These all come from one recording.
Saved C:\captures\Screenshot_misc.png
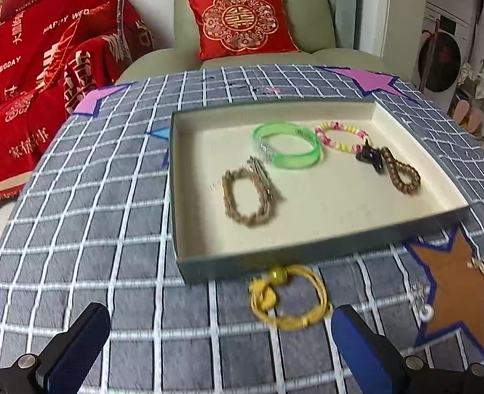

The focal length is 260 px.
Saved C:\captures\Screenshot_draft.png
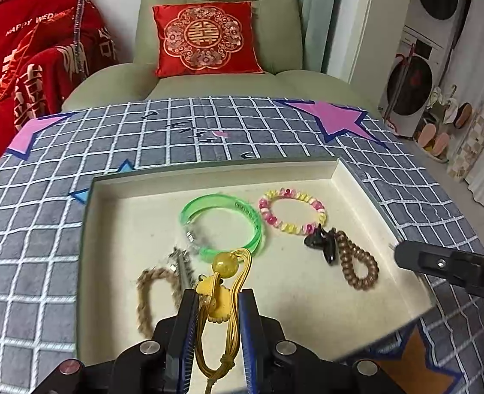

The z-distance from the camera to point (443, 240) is 297 mm.
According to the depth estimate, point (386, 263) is 248 mm from the camera.
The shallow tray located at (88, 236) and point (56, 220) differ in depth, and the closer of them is the shallow tray located at (88, 236).
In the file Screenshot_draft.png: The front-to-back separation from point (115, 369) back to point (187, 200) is 221 mm.
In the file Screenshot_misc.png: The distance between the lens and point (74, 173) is 285 mm.
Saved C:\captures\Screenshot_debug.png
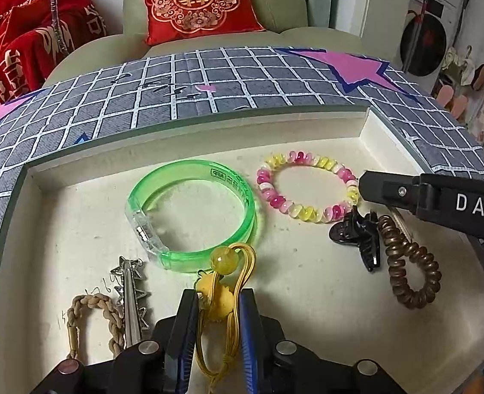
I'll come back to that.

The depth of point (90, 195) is 171 mm.
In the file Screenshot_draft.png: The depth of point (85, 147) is 334 mm.
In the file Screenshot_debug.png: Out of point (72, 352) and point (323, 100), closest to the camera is point (72, 352).
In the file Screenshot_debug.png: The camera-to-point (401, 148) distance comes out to 185 mm.
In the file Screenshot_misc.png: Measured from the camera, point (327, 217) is 225 mm away.
